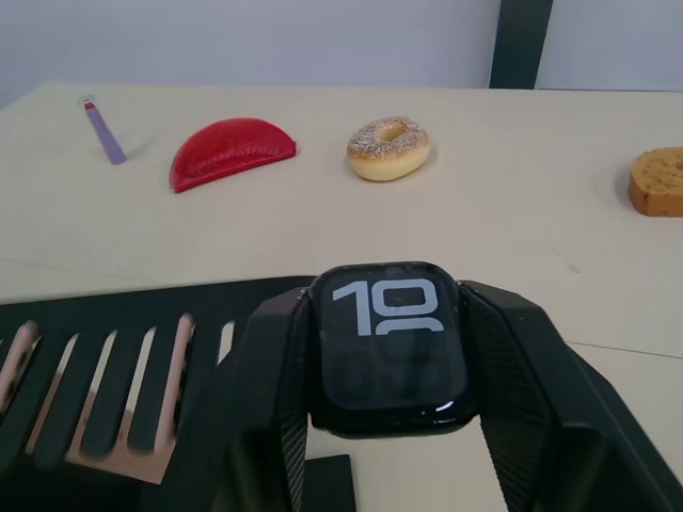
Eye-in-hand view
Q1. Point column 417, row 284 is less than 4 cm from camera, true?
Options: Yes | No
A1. No

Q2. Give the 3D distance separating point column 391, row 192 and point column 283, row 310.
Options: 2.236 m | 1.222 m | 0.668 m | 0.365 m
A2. 0.365 m

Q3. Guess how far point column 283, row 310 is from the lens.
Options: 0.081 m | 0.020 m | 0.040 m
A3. 0.081 m

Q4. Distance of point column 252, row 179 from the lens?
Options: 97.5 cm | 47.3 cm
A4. 47.3 cm

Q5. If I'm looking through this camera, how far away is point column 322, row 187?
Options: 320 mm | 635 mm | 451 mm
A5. 451 mm

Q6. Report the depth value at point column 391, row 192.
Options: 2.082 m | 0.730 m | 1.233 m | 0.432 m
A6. 0.432 m

